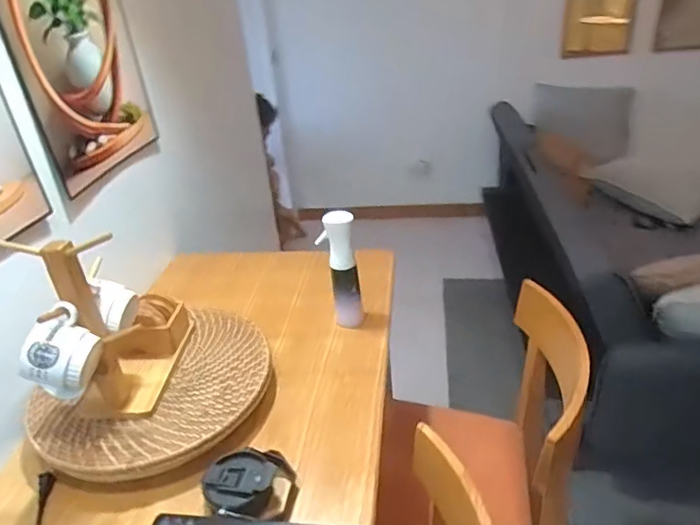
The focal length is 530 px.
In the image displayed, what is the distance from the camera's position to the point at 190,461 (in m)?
0.800

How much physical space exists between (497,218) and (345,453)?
73.36 inches

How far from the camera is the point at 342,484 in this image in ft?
2.443

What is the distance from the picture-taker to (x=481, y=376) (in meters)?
2.325

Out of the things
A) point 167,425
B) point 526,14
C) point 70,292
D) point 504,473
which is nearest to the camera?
point 70,292

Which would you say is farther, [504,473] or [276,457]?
[504,473]

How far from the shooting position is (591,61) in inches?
98.69

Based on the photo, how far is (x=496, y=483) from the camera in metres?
1.073

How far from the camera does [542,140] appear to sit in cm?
237.2

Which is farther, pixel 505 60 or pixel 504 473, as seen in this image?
pixel 505 60

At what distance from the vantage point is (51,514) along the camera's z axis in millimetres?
727

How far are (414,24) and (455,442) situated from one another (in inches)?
81.89

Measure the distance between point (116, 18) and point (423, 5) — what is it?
71.07 inches

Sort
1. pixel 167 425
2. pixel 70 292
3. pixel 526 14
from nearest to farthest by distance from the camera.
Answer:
pixel 70 292, pixel 167 425, pixel 526 14

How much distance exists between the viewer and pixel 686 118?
8.035ft

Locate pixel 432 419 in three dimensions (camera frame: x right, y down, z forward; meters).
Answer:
(0.190, 0.362, 1.221)

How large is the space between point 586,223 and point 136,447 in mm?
1633

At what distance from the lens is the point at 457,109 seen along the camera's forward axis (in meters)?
2.719

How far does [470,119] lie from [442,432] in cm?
195.5

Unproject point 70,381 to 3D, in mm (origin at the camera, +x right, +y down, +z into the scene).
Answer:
(-371, 158, 692)

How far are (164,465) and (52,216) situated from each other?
0.472 meters

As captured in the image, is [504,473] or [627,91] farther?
[627,91]

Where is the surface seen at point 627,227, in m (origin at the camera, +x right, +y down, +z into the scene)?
(0.983, -0.123, 1.894)
